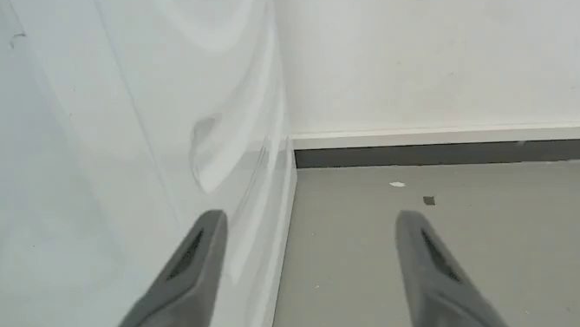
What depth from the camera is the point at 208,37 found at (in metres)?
0.336

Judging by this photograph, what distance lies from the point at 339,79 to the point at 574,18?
0.343 meters

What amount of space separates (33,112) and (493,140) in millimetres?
700

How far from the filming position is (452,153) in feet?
2.413

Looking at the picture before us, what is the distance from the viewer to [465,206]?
665 millimetres

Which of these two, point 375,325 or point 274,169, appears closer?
point 375,325

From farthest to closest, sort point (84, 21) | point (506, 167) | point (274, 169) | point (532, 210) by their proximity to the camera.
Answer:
1. point (506, 167)
2. point (532, 210)
3. point (274, 169)
4. point (84, 21)

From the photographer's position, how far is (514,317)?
49.1cm

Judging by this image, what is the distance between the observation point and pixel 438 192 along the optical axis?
2.287ft

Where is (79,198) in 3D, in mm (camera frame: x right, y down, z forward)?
(-91, 15, 185)

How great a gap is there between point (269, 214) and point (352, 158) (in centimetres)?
28.4

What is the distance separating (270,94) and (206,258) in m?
0.494

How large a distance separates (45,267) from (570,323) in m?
0.544

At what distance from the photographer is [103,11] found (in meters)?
0.198

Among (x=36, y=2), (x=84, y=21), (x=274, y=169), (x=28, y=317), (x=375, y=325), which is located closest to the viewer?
(x=36, y=2)

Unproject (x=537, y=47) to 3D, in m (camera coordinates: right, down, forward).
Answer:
(0.364, -0.171, 0.628)

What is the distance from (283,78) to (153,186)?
461 millimetres

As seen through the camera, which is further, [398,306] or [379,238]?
[379,238]

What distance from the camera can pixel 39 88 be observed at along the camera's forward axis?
159 mm

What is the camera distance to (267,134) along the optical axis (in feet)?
1.760

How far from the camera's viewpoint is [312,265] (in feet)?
1.966

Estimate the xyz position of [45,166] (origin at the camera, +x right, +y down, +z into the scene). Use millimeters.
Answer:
(-101, 2, 177)
